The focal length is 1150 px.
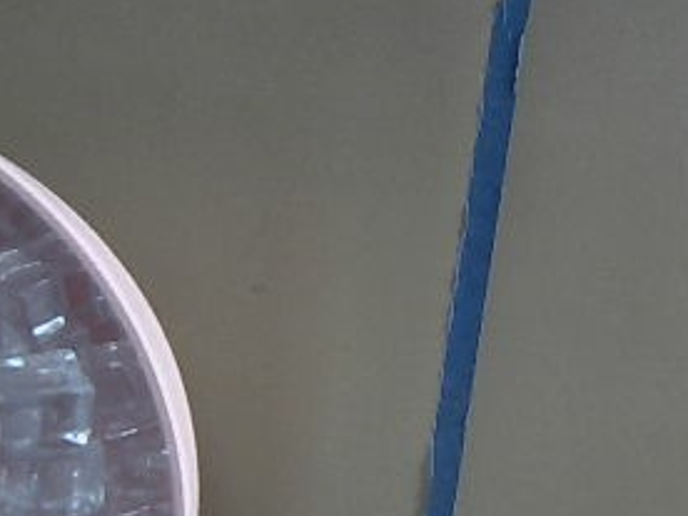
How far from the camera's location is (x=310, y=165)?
0.348 metres

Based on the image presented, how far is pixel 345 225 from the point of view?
348mm

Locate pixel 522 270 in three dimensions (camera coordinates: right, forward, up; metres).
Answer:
(0.053, 0.342, -0.004)

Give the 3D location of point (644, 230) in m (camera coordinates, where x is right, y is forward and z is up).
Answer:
(0.089, 0.336, 0.008)

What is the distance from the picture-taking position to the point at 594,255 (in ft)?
1.111

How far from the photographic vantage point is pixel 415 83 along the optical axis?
0.342 metres

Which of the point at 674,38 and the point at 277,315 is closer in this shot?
the point at 674,38

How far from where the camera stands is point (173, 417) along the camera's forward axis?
0.892 ft

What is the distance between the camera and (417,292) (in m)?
0.347

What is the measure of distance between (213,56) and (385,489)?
0.139m

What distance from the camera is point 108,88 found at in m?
0.355

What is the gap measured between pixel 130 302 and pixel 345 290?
91mm

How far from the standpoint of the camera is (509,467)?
34.7 cm

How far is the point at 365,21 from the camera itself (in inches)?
13.51

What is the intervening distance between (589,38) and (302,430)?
145mm

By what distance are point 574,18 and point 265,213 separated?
108 millimetres

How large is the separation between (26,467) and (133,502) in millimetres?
28

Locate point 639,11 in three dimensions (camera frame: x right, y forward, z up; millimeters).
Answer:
(86, 332, 73)

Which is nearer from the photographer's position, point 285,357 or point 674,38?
point 674,38

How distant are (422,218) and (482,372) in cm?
5.0
